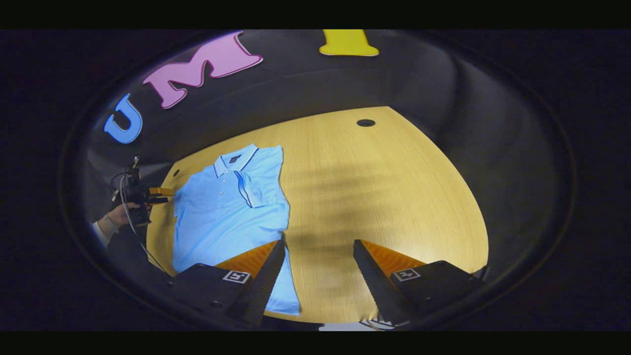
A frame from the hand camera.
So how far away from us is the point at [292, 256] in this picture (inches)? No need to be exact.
approx. 9 inches
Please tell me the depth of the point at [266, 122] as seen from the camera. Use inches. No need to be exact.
approx. 20 inches
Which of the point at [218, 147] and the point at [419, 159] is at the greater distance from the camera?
the point at [218, 147]
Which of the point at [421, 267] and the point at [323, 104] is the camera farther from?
the point at [323, 104]
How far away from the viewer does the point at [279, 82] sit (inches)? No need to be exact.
approx. 14 inches
